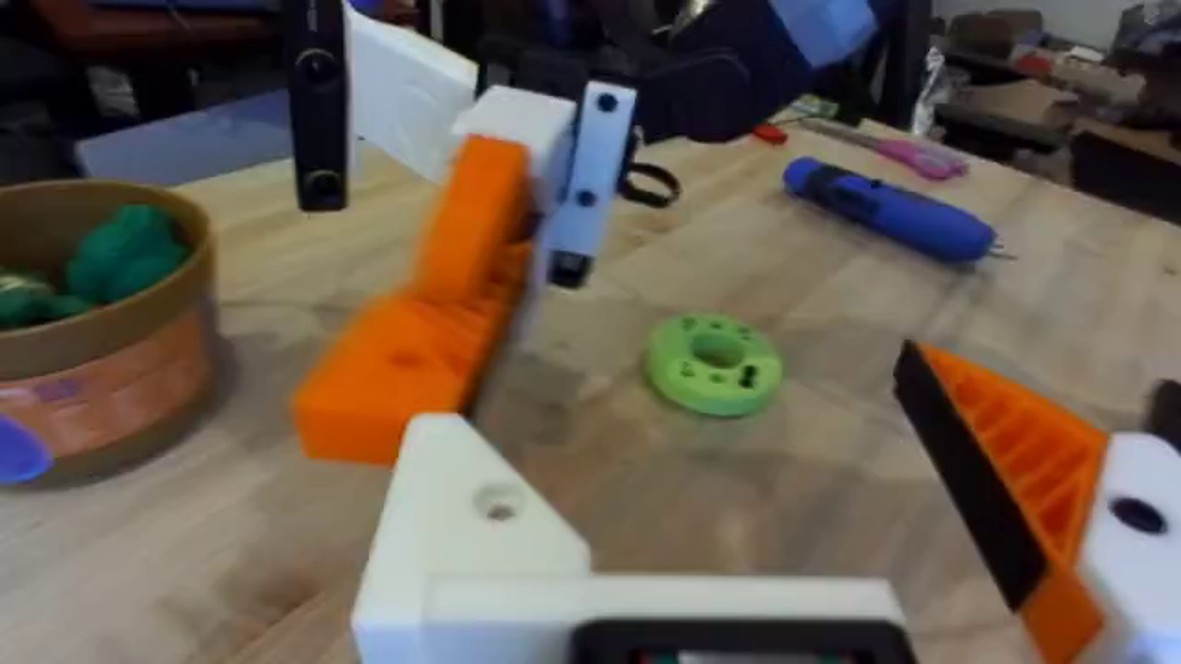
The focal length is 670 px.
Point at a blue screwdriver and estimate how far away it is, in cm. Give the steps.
Location: (886, 207)
Endpoints: (785, 173), (994, 251)
Apparent size = √((994 - 785)² + (251 - 173)²) = 223 px
Real size ≈ 20.5 cm
Depth = focal length · real size / apparent size = 670 · 20.5 / 223 = 61.6 cm
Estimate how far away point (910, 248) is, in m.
0.64
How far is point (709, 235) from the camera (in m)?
0.61
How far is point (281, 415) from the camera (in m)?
0.38
